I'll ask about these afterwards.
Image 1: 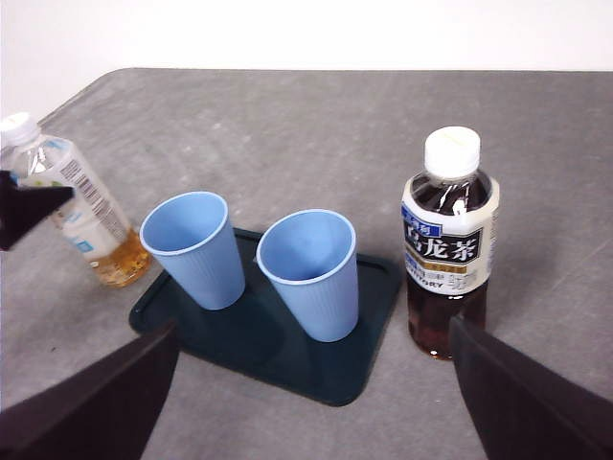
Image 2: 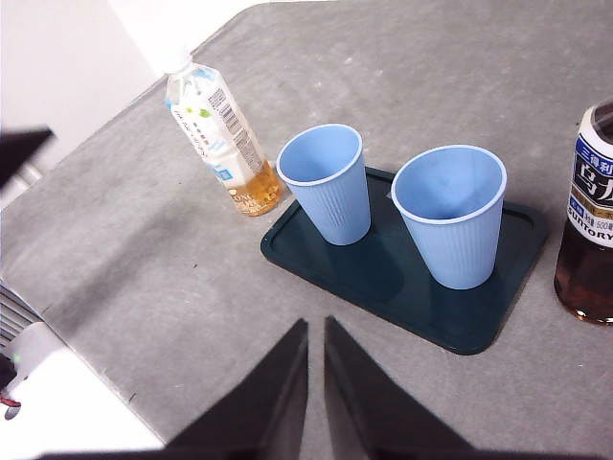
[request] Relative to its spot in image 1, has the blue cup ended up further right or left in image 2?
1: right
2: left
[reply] 1: right
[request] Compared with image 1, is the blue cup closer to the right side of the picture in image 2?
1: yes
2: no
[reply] 1: yes
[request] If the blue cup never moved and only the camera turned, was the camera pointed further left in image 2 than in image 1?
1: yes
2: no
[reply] 1: yes
